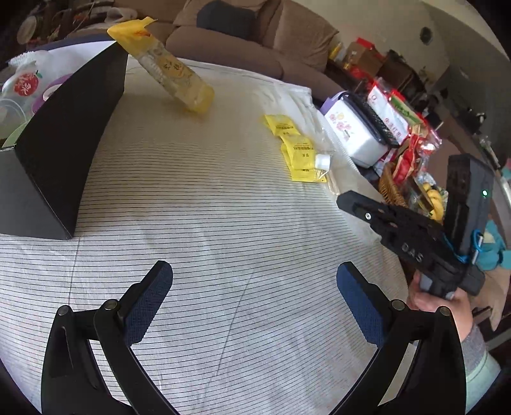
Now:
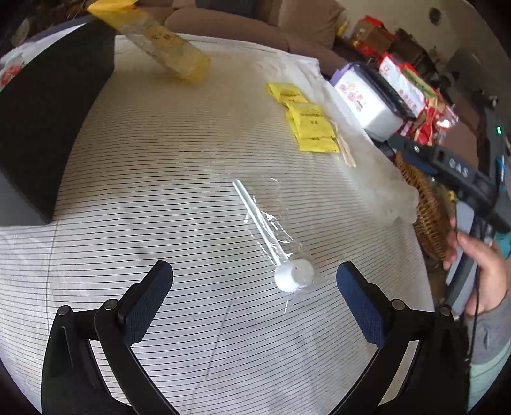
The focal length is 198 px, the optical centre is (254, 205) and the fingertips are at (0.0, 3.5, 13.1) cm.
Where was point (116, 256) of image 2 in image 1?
[139, 271]
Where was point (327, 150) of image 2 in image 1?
[316, 180]
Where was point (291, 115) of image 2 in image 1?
[285, 148]
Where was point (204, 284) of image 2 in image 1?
[214, 295]
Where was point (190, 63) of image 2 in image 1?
[196, 95]
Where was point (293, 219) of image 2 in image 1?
[285, 241]
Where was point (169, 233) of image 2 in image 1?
[184, 253]
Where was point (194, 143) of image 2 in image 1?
[200, 173]
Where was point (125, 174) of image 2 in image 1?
[142, 199]
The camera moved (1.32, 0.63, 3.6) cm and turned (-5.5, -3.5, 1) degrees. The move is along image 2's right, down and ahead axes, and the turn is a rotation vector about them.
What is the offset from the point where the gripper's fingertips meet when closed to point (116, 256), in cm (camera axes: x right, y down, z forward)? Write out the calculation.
Match in image 1: (139, 271)
Lens distortion: too large to triangulate
Estimated depth ≈ 11.8 cm
Right of the camera ≈ -10.3 cm
Down from the camera ≈ 3.8 cm
Offset = (right, down, depth) - fingertips = (-10.3, 3.8, 11.8) - (0.0, 3.5, 13.1) = (-10.3, 0.3, -1.3) cm
Between the fingers? no
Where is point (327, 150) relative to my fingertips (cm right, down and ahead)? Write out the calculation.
Match in image 1: (316, 180)
Lens distortion: small
Without the rotation = (316, 180) rotated by (5.5, 3.5, -1) degrees = (330, 158)
Parallax in y = 158 - 150 = 8 px, too small to triangulate
Estimated depth ≈ 25.5 cm
Right of the camera ≈ 10.2 cm
Down from the camera ≈ -7.7 cm
Offset = (right, down, depth) - fingertips = (10.2, -7.7, 25.5) - (0.0, 3.5, 13.1) = (10.2, -11.2, 12.4) cm
Between the fingers? no
